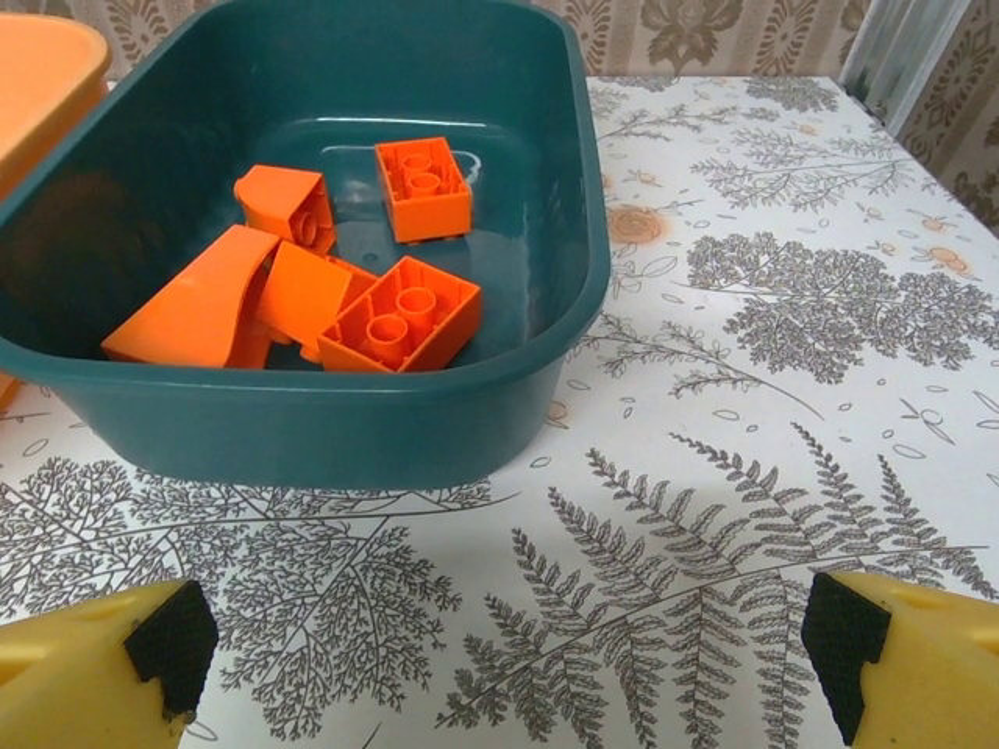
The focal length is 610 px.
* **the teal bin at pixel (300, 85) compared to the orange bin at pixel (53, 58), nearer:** the orange bin
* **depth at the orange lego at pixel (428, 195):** 9.8 inches
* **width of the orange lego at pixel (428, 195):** 1.3 inches
